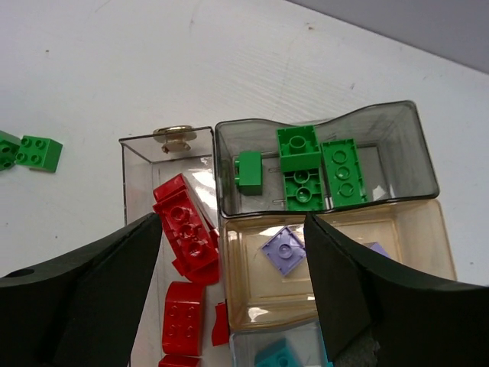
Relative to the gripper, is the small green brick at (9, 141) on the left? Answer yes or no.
Yes.
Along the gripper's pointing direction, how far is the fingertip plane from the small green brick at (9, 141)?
Roughly 5.7 in.
